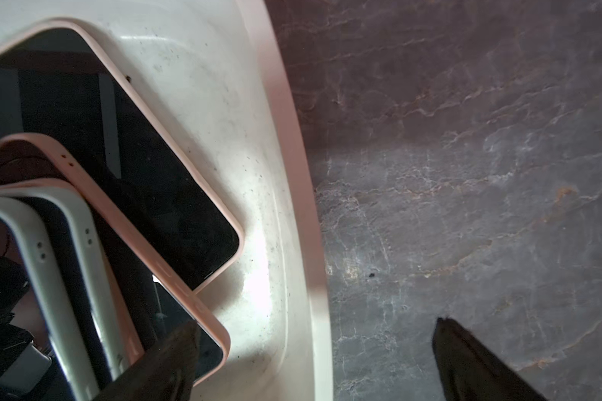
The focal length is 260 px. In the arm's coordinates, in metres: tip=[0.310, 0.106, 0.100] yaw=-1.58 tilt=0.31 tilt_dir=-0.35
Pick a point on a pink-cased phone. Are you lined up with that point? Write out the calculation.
Pink-cased phone: pixel (23, 145)
Spot straight below the gripper: (300, 244)
Offset right in the image ≈ -0.128 m
Offset up in the image ≈ 0.064 m
Image right, in the arm's axes = (cos(yaw), sin(yaw)) = (cos(-1.58), sin(-1.58)) = (-0.009, -1.000)
Image up, in the arm's axes = (-sin(yaw), cos(yaw)) = (1.000, -0.009)
Move = offset right × image right + offset up × image up = -0.128 × (-0.009, -1.000) + 0.064 × (1.000, -0.009) = (0.065, 0.127) m
New position = tip + move = (0.310, 0.106) + (0.065, 0.127) = (0.375, 0.233) m
Length of the move = √(0.065² + 0.127²) = 0.143 m
Lined up (within 0.02 m)? 0.143 ≥ 0.02, so no
